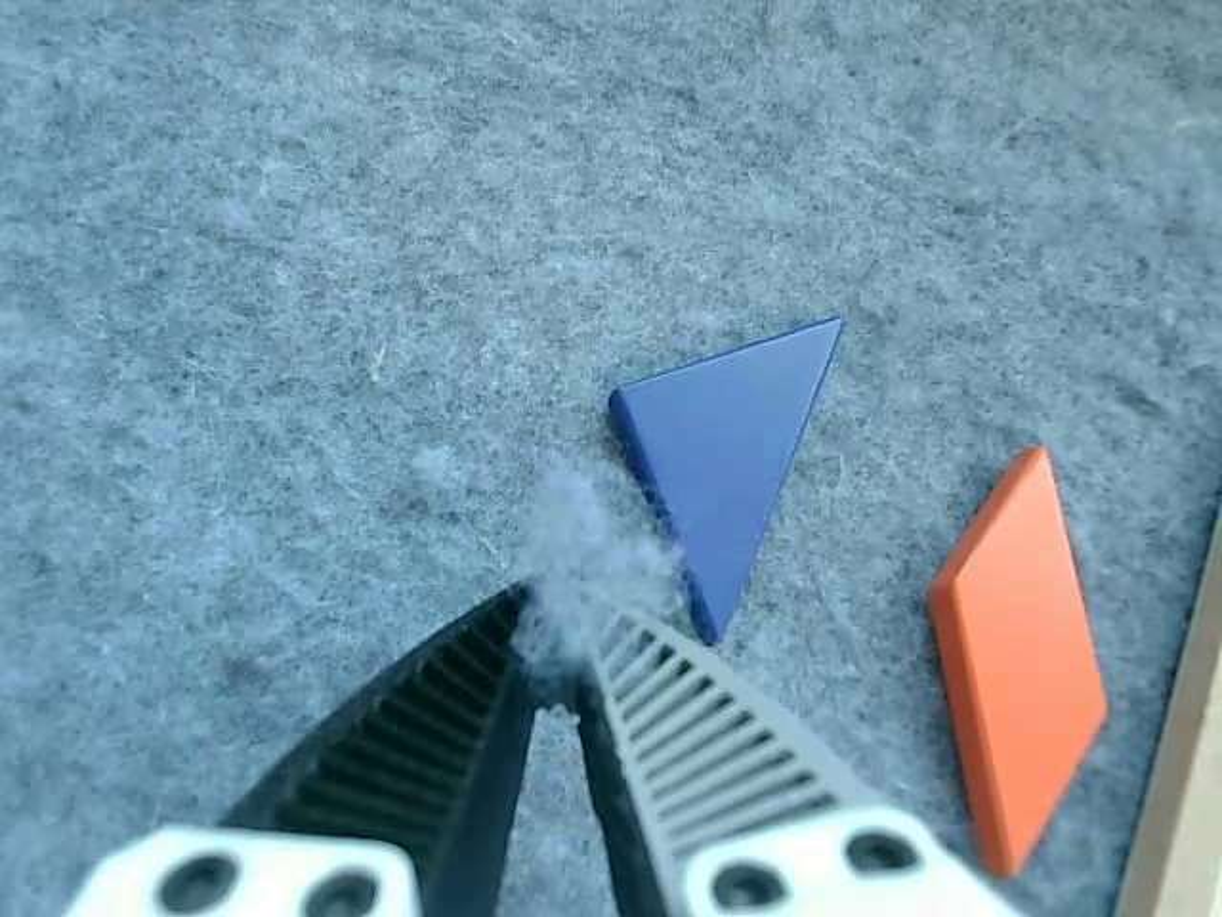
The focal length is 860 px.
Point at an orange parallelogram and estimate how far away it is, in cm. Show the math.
Pixel: (1020, 669)
Endpoints: (945, 677), (1093, 647)
Span in the image = sqrt((1093 - 945)^2 + (677 - 647)^2) = 151 px
Physical span ≈ 2.6 cm
Depth = focal length * physical span / span in the image = 860 * 2.6 / 151 = 14.8 cm
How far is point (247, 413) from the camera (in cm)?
14.4
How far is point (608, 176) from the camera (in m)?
0.164
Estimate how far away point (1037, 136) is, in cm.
18.0
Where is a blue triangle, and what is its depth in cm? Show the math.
Pixel: (711, 428)
Endpoints: (613, 420), (781, 483)
Span in the image = sqrt((781 - 613)^2 + (483 - 420)^2) = 179 px
Physical span ≈ 3.0 cm
Depth = focal length * physical span / span in the image = 860 * 3.0 / 179 = 14.4 cm
